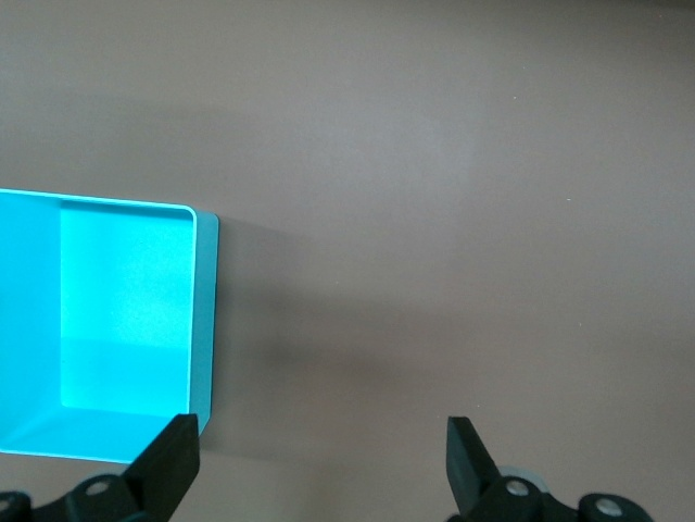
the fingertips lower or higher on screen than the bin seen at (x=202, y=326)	Lower.
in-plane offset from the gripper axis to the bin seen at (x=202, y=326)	Left 181 mm and down 49 mm.
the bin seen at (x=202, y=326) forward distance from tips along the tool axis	371 mm.
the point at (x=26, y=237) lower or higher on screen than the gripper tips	Higher.
